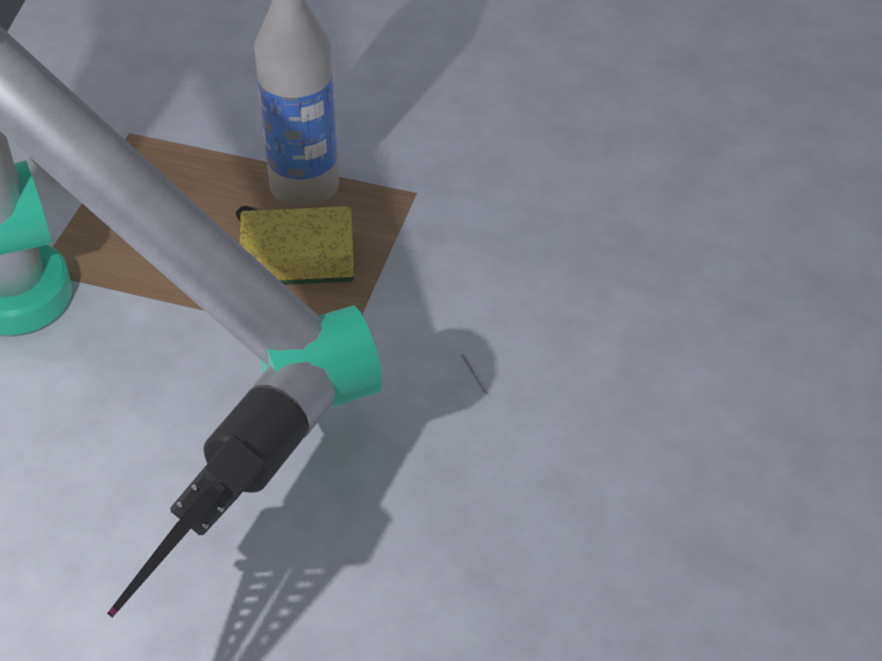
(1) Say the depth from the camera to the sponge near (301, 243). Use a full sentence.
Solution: The z-distance from the camera to the sponge near (301, 243) is 1.46 m.
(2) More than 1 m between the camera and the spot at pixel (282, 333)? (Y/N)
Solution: Y
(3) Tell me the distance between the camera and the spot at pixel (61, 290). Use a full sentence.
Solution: The distance between the lens and the spot at pixel (61, 290) is 1.43 m.
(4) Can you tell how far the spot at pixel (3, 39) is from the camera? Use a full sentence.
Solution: The z-distance from the camera to the spot at pixel (3, 39) is 1.12 m.
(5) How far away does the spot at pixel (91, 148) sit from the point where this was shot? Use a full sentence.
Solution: From the viewpoint of this photo, the spot at pixel (91, 148) is 1.15 m away.
